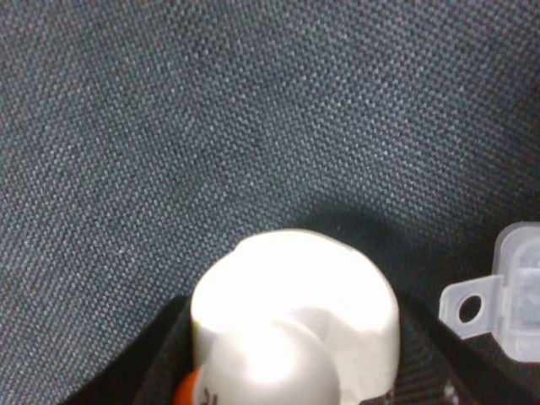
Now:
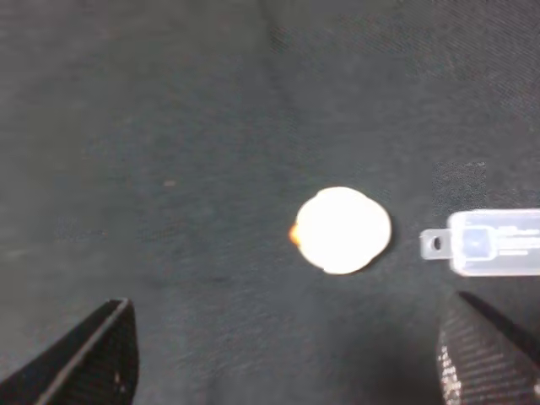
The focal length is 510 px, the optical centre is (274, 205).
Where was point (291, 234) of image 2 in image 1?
hidden
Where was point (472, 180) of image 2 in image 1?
out of view
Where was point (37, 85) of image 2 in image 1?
out of view
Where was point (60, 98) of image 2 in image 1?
out of view
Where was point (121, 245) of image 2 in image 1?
out of view
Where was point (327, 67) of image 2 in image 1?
out of view
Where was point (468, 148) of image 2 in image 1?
out of view
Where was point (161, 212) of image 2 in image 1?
out of view
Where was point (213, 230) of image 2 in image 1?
[52, 295]
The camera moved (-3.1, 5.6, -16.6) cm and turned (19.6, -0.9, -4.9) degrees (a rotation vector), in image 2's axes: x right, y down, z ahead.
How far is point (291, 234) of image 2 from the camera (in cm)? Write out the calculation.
Same point in image 1: hidden, so can't triangulate
Depth by eye ≈ 30.1 cm
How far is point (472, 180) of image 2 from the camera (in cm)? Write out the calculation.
Same point in image 1: out of view, so can't triangulate
Depth by eye ≈ 29.8 cm
